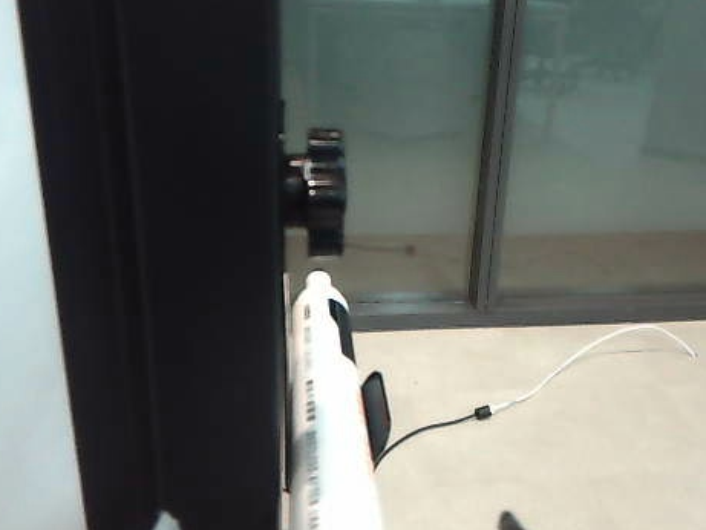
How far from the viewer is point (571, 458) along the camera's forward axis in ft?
4.713

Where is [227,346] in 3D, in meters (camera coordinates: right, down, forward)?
(-0.020, 0.013, 0.114)

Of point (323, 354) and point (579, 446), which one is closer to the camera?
point (323, 354)

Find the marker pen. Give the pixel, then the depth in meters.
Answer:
[328,469], 0.121 meters

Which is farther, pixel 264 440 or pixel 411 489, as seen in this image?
pixel 411 489

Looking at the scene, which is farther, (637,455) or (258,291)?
(637,455)

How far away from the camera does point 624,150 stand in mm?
1739

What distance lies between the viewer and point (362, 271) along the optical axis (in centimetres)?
184.5

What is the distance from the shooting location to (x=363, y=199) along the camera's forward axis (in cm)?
175.7

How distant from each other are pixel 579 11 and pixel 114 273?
5.502 feet

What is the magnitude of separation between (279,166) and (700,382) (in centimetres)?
183.3

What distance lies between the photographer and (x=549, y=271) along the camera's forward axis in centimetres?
187.0

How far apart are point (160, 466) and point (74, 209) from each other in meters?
0.046

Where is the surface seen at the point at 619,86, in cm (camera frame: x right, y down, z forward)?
(65.3, -43.8, 166.3)

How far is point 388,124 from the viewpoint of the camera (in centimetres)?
167.7

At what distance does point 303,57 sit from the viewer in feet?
5.239

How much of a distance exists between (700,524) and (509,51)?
107.4 centimetres

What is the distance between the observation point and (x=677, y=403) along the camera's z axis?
160.9 cm
